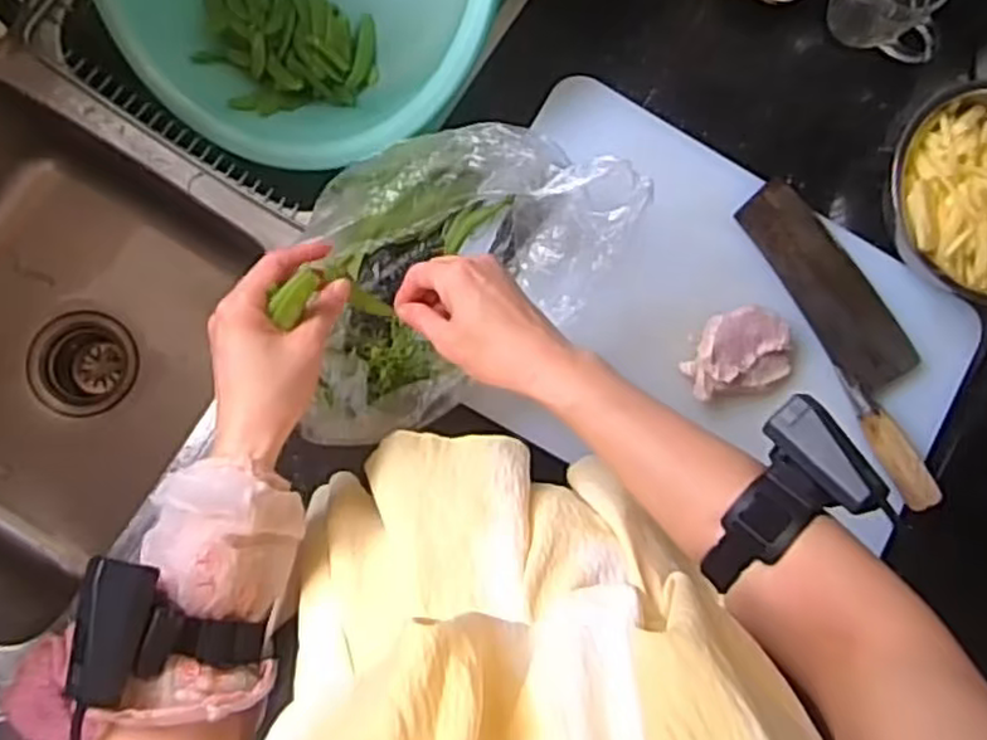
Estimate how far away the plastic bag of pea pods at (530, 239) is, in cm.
63.8
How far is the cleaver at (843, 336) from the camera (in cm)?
72.2
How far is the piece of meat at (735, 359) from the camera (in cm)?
69.5
